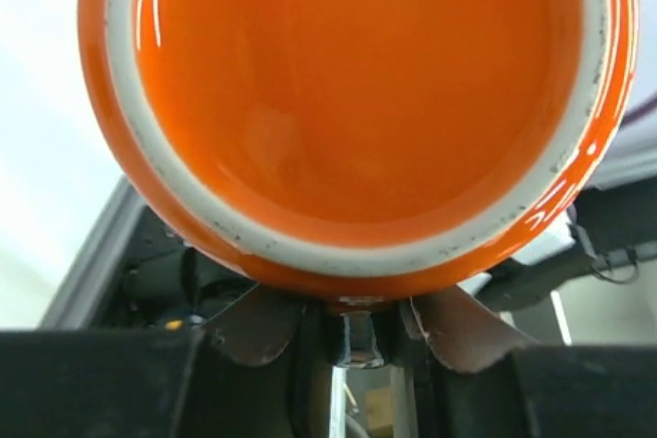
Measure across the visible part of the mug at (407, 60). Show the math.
Real span ≈ 8.1 cm
Edges: (82, 60), (633, 60)
Span in the image = 633 − 82 = 551 px
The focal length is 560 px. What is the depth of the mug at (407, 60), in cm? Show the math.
Distance = focal length × real span ÷ span in the image = 560 × 8.1 ÷ 551 = 8.2 cm
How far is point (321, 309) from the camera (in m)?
0.092
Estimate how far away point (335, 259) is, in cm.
8.3
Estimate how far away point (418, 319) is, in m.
0.082
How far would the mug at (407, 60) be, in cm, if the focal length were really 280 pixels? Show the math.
Distance = focal length × real span ÷ span in the image = 280 × 8.1 ÷ 551 = 4.1 cm
